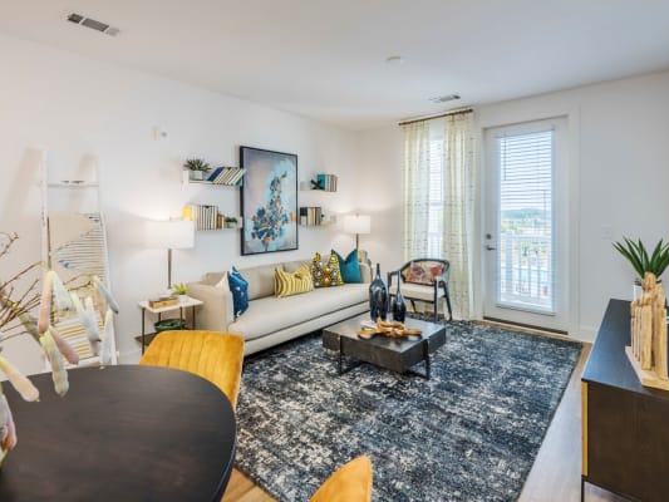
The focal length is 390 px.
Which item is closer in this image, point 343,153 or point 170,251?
point 170,251

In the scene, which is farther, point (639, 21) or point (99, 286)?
point (639, 21)

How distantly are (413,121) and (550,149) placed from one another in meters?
1.72

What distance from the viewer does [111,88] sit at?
129 inches

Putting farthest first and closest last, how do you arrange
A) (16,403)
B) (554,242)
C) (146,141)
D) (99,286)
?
(554,242) → (146,141) → (16,403) → (99,286)

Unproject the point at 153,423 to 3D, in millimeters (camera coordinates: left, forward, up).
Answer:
(493, 1063, -471)

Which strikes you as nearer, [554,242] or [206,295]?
[206,295]

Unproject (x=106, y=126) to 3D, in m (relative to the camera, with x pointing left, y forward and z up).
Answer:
(1.91, 3.26, 1.05)

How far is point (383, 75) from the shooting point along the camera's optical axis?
3.61m

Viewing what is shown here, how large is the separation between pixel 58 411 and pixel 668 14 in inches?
153

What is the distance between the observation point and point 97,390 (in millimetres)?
1249

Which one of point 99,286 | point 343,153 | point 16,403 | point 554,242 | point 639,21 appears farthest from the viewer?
point 343,153

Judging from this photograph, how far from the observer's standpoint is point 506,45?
9.81 feet

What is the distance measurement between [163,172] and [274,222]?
55.3 inches

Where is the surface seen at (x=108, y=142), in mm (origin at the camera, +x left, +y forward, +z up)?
(1901, 3279, 914)

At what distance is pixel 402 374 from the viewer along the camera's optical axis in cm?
316

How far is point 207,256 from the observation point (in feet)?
13.3

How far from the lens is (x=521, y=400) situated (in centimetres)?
272

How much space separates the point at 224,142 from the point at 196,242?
1.11 m

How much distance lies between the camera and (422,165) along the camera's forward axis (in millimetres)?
5154

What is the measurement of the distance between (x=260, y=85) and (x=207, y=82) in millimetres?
499

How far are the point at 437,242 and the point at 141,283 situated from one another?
3531 millimetres

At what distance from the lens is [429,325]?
334 cm
